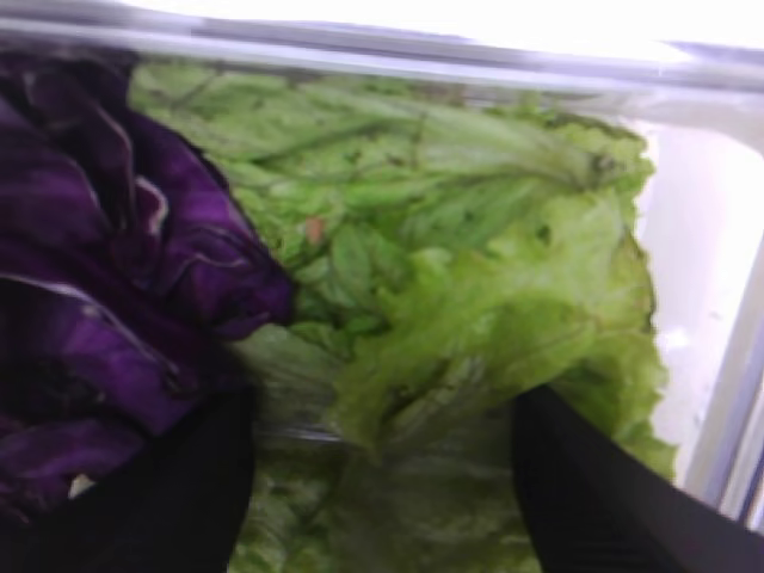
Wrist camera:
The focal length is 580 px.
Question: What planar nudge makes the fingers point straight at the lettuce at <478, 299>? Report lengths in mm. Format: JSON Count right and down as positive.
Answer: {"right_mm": 14, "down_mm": -38}

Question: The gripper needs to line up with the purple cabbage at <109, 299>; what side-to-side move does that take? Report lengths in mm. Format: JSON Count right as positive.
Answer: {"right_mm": -46}

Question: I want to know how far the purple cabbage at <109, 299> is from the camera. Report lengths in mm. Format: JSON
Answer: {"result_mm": 99}

